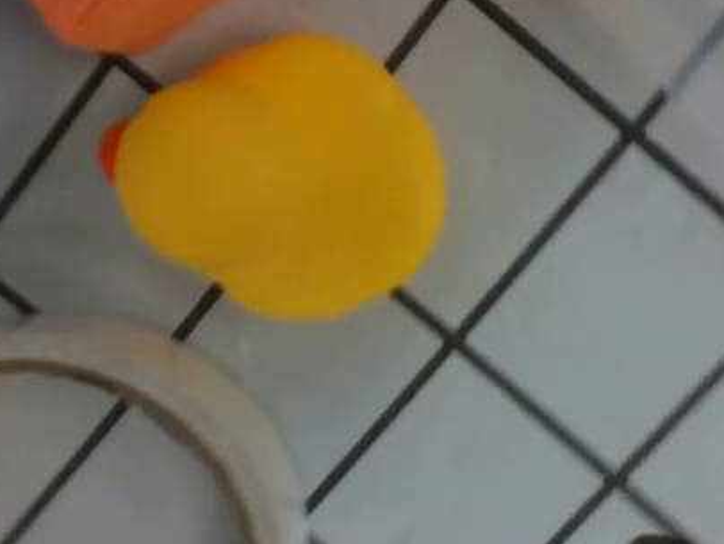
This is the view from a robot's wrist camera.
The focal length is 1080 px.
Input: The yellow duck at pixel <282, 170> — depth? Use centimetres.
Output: 16.1
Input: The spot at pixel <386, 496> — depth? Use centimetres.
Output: 20.0
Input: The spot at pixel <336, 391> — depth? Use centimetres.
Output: 19.9
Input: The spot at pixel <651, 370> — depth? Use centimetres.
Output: 19.0
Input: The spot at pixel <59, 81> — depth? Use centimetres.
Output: 20.1
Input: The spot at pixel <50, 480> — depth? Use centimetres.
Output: 21.0
